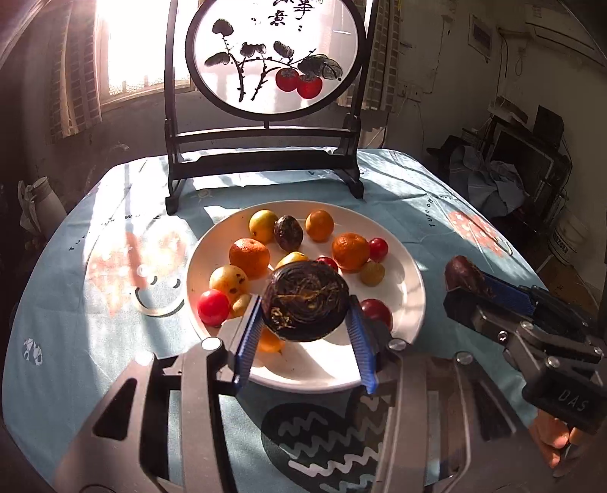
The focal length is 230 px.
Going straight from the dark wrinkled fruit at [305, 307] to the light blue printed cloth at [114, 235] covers 33 cm.
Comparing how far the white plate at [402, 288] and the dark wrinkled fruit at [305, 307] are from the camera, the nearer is the dark wrinkled fruit.
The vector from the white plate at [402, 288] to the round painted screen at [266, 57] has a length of 40 cm.
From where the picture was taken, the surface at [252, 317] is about 10 cm away.
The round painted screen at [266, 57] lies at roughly 29 cm from the camera.
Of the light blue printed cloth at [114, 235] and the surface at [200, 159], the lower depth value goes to the light blue printed cloth at [114, 235].
